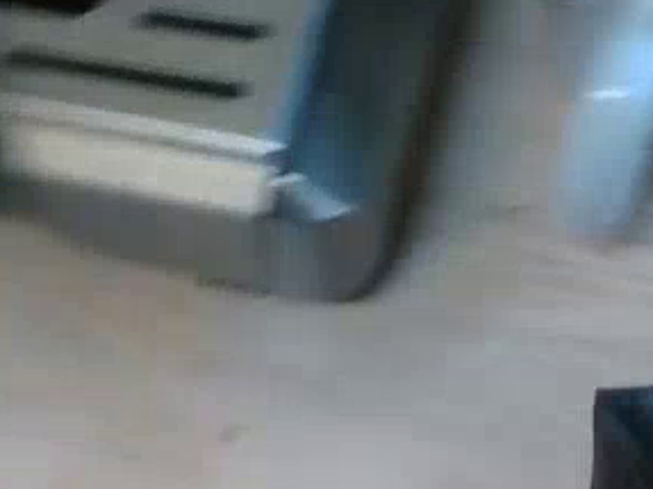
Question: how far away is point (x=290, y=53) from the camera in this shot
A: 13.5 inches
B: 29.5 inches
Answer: A: 13.5 inches

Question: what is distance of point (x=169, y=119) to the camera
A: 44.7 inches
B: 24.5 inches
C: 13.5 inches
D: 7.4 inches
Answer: C: 13.5 inches

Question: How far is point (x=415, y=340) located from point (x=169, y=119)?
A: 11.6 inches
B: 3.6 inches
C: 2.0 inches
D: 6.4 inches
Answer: B: 3.6 inches

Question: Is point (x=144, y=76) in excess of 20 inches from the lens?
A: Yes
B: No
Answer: B: No

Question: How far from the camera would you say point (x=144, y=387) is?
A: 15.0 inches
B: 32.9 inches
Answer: A: 15.0 inches

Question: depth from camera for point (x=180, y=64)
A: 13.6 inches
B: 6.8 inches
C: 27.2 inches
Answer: A: 13.6 inches

